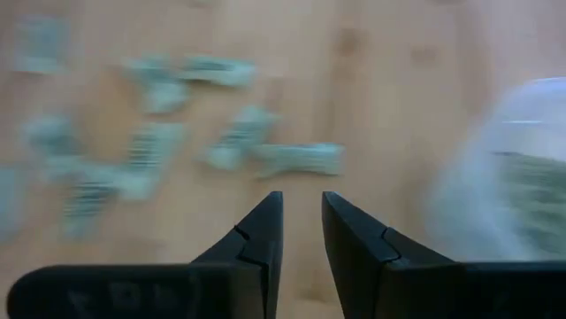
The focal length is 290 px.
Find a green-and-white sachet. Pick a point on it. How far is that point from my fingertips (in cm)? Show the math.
Where the fingertips would meet: at (309, 206), depth ~ 10.9 cm
Green-and-white sachet: at (299, 158), depth ~ 19.2 cm
Ahead = object depth - fingertip depth = 19.2 - 10.9 = 8.3 cm
Right of the fingertips ~ 0.1 cm
Down from the fingertips ~ -1.8 cm
Distance = sqrt(ahead**2 + right**2 + down**2) = sqrt(8.3**2 + 0.1**2 + (-1.8)**2) = 8.5 cm
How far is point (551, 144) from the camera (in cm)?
14.5
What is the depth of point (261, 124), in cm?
20.7
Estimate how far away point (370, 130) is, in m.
0.213
